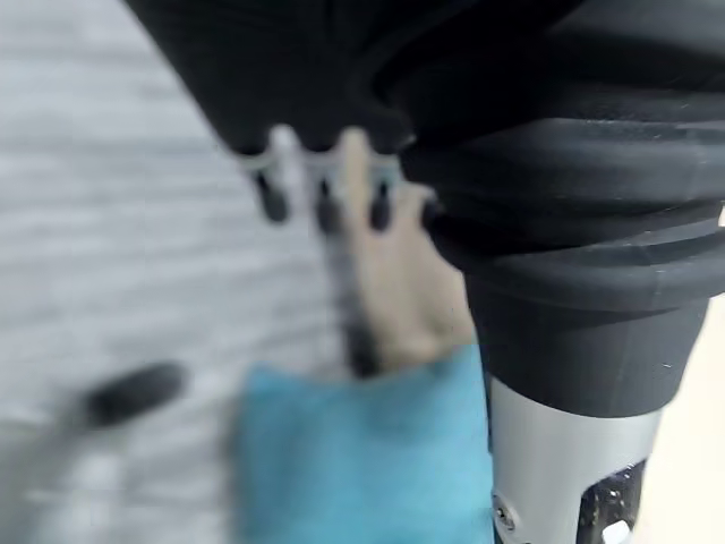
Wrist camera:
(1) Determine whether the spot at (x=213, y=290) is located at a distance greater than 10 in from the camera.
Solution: yes
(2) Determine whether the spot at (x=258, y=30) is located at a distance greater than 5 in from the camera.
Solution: no
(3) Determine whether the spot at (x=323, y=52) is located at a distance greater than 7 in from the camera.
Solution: no
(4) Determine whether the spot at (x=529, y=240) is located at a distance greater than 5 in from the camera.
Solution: no
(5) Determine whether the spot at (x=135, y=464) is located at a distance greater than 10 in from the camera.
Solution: yes
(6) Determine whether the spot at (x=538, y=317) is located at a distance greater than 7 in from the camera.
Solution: no
